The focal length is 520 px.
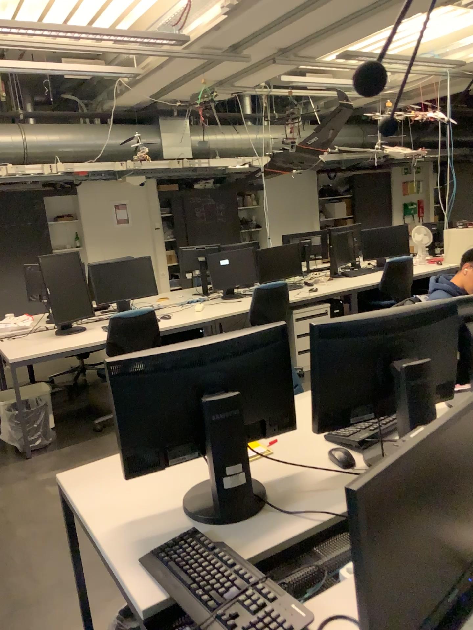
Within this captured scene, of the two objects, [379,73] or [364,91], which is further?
[364,91]

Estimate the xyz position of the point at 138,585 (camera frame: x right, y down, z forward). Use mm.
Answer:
(-229, 654, 1232)

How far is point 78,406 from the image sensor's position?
426 centimetres

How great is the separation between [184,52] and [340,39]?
1238mm

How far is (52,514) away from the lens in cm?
286

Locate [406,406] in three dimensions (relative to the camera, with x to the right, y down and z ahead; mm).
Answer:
(529, 304, 1620)

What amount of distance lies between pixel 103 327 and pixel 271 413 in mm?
2743

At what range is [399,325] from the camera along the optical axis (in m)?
1.64

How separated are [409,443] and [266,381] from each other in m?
0.69

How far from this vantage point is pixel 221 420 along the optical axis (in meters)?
1.40

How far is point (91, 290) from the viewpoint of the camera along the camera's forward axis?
444cm

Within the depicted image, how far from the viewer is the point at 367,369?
161 centimetres

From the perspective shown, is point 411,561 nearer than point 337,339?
Yes

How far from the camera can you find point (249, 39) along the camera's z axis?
3881 millimetres

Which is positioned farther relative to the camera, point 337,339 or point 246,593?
point 337,339

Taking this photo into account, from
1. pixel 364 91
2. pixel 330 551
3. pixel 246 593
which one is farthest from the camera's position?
pixel 330 551

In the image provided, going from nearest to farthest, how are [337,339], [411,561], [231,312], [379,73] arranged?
[379,73]
[411,561]
[337,339]
[231,312]

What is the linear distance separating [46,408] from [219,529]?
2.78 meters

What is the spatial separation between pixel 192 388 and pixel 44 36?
9.65ft

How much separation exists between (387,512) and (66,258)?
376 centimetres

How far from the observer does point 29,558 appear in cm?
251

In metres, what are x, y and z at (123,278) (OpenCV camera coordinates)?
(-0.98, -0.26, 4.55)

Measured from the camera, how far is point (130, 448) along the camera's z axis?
1455mm
